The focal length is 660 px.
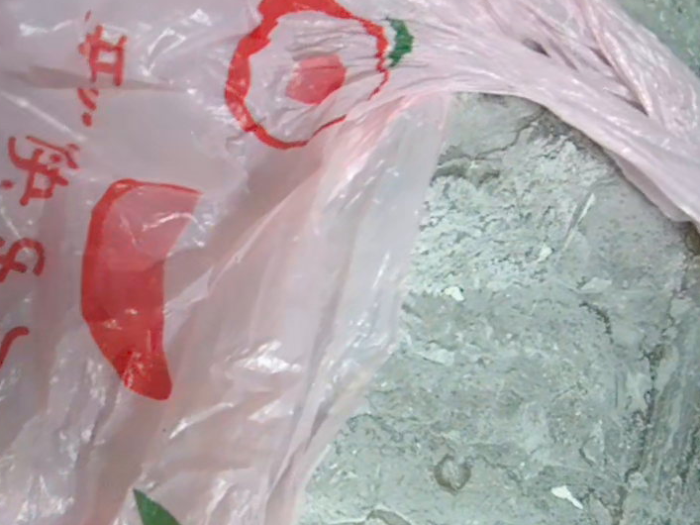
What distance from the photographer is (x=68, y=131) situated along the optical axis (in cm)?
15.4

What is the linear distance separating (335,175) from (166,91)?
56 millimetres

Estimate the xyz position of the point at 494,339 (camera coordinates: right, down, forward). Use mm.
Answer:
(44, 25, 244)

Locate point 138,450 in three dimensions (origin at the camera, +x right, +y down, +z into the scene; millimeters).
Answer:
(-53, 44, 158)

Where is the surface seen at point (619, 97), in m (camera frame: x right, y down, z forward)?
(0.083, -0.049, 0.268)

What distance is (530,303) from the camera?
254mm

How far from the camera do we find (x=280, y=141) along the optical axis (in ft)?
0.617

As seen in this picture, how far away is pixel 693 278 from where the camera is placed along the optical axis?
0.303 m

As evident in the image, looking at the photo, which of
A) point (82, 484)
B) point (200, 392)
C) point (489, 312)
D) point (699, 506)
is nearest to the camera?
point (82, 484)

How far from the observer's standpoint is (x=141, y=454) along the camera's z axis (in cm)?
15.8

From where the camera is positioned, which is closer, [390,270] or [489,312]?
[390,270]

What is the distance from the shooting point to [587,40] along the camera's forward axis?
0.265 m

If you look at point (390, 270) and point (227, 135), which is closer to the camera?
point (227, 135)

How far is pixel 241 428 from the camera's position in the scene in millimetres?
178

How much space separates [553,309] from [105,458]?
16.7cm

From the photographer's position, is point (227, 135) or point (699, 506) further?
point (699, 506)

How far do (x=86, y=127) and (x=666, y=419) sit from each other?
23.7cm

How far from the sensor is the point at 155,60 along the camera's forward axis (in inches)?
6.55

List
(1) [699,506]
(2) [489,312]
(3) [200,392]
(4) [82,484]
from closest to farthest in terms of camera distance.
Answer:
(4) [82,484] → (3) [200,392] → (2) [489,312] → (1) [699,506]

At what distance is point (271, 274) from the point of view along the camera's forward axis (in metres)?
0.193

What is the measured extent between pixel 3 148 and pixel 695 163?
9.29 inches

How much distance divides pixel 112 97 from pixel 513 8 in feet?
0.457

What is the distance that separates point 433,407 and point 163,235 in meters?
0.107
